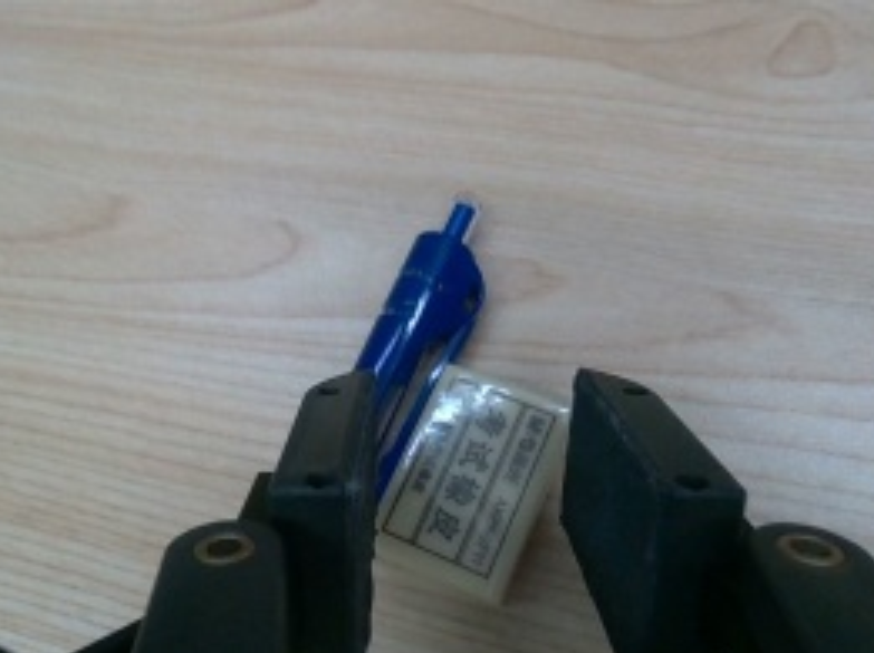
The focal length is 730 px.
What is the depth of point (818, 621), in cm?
6.0
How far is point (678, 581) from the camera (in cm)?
7.5
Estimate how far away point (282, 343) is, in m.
0.138
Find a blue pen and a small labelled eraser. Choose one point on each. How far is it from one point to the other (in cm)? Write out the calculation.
Blue pen: at (423, 326), depth ≈ 12.4 cm
Small labelled eraser: at (483, 460), depth ≈ 11.0 cm
Difference in the image plane ≈ 2.3 cm
Depth difference = 12.4 − 11.0 = 1.4 cm
Straight-line distance = √(difference in the image plane² + depth difference²) = √(2.3² + 1.4²) = 2.7 cm
